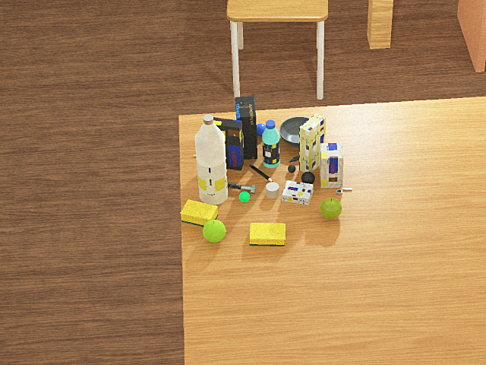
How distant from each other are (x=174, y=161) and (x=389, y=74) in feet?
3.72

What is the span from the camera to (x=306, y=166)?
3.61m

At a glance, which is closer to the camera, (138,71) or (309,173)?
(309,173)

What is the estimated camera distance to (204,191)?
3520mm

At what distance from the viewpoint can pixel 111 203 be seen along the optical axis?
191.44 inches

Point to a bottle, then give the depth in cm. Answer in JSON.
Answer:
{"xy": [270, 145], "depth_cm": 359.7}

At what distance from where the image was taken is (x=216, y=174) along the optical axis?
11.371 feet

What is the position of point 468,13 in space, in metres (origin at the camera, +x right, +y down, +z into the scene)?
(1.064, -0.796, 5.480)

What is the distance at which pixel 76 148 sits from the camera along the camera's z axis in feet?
16.81

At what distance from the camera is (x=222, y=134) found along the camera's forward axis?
3.42 m

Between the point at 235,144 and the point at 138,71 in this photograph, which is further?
the point at 138,71

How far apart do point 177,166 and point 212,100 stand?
0.47m

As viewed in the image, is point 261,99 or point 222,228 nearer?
point 222,228

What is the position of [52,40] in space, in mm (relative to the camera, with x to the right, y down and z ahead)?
(-934, -696, 5714)

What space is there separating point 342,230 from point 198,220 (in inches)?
16.84

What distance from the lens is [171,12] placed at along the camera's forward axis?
5.86 meters

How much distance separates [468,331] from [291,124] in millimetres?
971

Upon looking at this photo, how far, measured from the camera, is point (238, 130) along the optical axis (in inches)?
139.49
